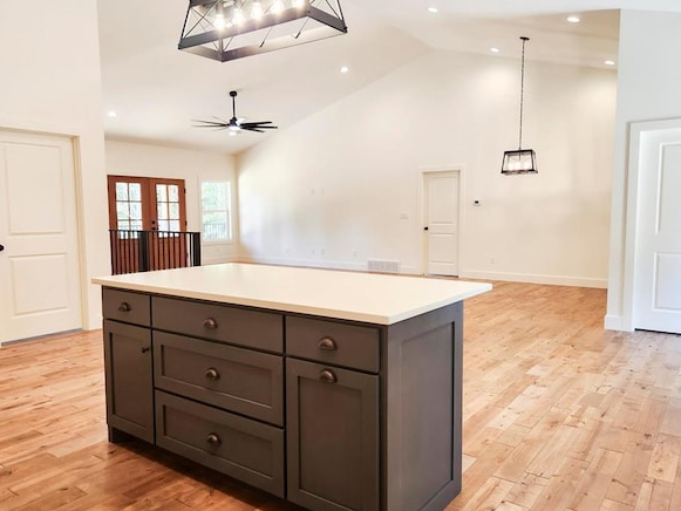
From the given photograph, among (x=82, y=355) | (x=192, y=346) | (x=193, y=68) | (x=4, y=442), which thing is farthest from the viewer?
(x=193, y=68)

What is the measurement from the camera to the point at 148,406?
95.5 inches

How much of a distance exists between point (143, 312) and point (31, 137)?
10.7ft

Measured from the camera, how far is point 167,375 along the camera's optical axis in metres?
2.33

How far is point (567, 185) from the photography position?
772cm

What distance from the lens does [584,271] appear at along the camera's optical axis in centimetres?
770

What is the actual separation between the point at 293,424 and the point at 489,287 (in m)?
0.95

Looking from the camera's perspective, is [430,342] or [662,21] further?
[662,21]

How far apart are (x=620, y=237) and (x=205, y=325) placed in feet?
14.5

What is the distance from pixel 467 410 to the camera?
10.0 feet

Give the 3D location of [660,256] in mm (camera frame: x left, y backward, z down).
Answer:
(-3090, -4805, 6)

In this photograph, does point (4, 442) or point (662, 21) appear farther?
point (662, 21)

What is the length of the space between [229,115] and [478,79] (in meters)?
4.61

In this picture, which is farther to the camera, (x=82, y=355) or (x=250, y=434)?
(x=82, y=355)

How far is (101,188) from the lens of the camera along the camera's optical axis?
5.21 metres

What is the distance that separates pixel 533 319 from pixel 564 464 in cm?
340

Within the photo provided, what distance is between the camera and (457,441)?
2.07 m

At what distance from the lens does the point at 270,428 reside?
193 centimetres

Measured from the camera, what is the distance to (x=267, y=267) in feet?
9.89

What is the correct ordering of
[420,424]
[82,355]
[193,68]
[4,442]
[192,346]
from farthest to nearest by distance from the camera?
1. [193,68]
2. [82,355]
3. [4,442]
4. [192,346]
5. [420,424]

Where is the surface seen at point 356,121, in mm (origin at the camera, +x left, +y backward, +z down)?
(-329, -10072, -2665)

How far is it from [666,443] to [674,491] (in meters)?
0.52

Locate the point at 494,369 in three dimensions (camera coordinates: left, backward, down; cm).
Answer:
(-118, -384, 88)
